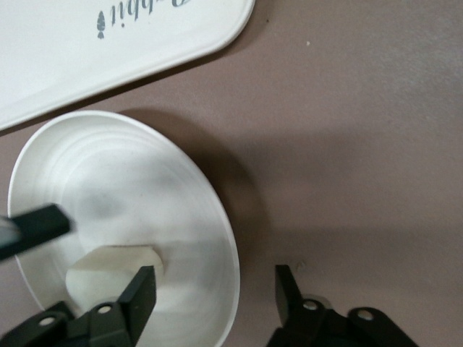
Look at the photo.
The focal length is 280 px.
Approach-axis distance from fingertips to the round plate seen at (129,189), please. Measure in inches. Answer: 2.0 in
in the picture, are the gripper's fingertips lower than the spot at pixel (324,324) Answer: no
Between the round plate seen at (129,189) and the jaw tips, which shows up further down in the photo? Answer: the jaw tips
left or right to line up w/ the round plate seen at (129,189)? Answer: left
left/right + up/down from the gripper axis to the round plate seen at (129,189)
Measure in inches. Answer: left: 2.6 in, up: 1.7 in
